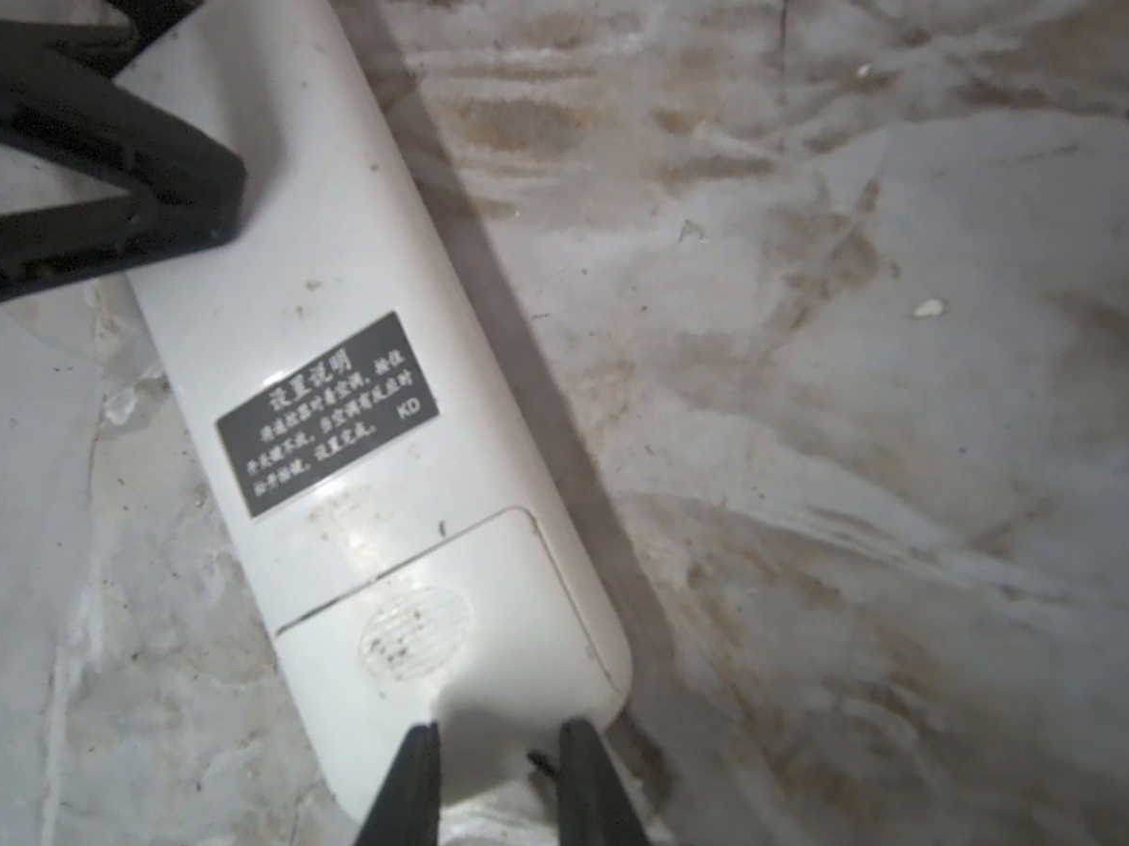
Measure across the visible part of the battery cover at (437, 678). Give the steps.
True size ≈ 4.6 cm
Edges: (312, 738), (575, 613)
Size in pixels = √((575 - 312)² + (738 - 613)²) = 291 px
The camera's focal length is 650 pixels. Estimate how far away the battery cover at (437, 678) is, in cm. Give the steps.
Distance from the camera = focal length · true size / size in pixels = 650 · 4.6 / 291 = 10.3 cm
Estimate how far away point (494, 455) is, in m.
0.10
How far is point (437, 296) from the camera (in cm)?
10.2
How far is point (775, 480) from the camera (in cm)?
10.2
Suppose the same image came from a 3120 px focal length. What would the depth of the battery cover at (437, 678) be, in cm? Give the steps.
Distance from the camera = focal length · true size / size in pixels = 3120 · 4.6 / 291 = 49.3 cm
